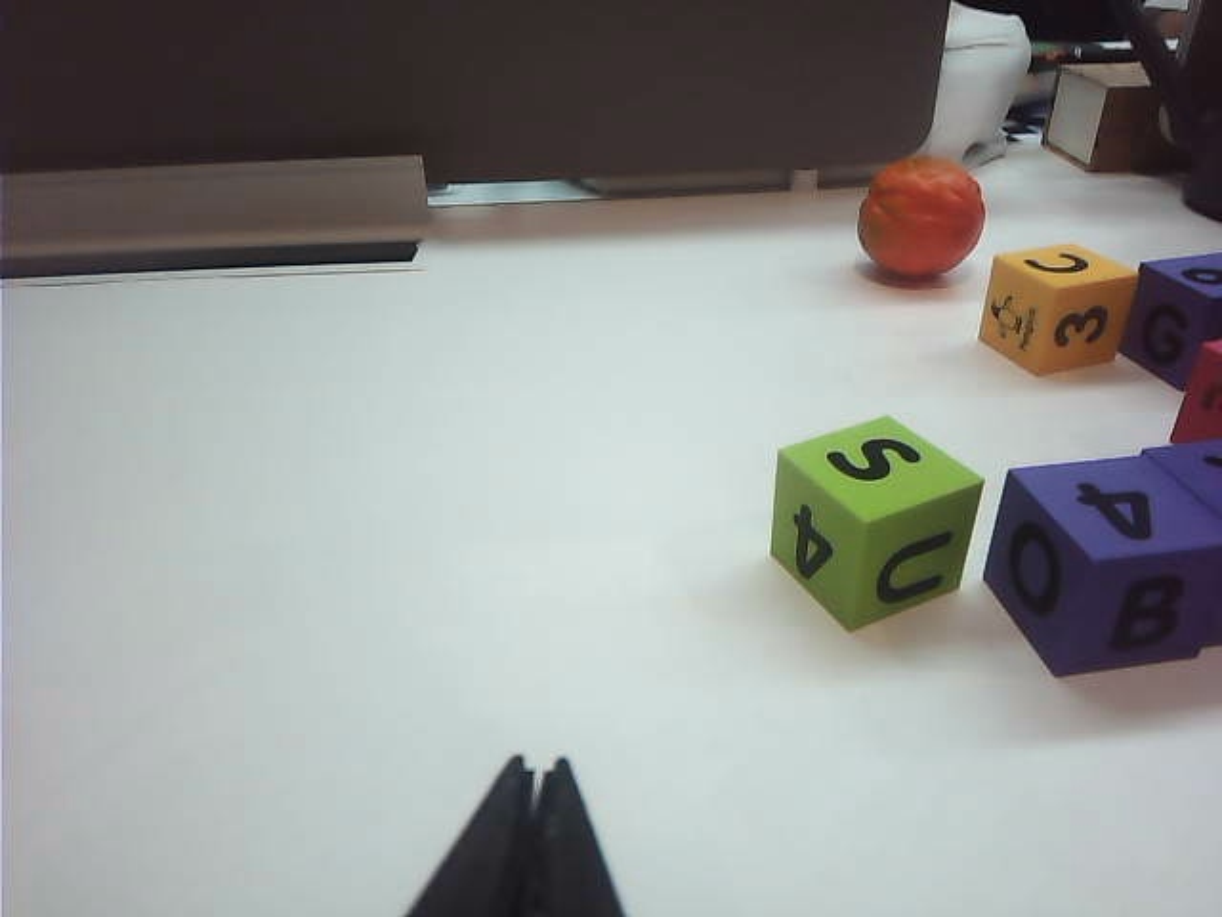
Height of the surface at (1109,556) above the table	5.0 cm
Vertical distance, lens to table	22.2 cm
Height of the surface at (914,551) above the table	2.8 cm
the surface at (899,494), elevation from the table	4.9 cm
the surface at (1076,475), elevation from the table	5.0 cm
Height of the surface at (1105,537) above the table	5.0 cm
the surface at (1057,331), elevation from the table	2.4 cm
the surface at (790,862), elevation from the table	0.0 cm
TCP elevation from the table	13.9 cm
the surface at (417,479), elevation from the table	0.0 cm
